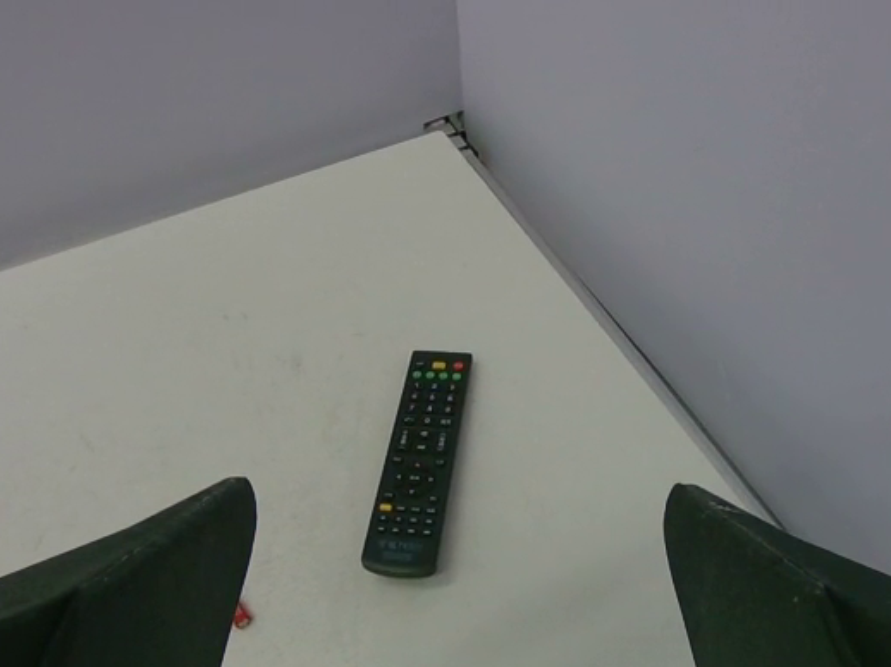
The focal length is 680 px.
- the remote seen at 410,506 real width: 4.6 centimeters
